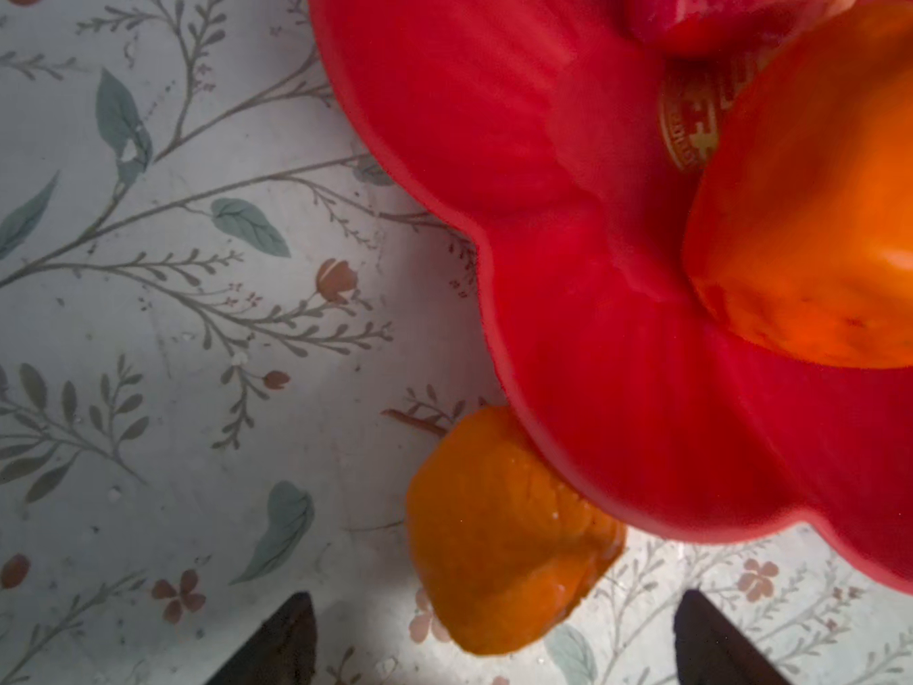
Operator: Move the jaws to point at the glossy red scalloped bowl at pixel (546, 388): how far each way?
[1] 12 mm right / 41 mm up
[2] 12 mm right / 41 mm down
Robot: [1]
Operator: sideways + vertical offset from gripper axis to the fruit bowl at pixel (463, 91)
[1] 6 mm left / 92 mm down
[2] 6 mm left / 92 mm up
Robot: [2]
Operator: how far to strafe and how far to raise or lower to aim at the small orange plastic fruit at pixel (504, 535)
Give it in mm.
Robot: 3 mm right / 19 mm up.
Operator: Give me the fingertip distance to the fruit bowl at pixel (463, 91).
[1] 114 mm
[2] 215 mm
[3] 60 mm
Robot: [1]
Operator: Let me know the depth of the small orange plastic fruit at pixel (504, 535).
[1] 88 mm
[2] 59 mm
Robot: [1]
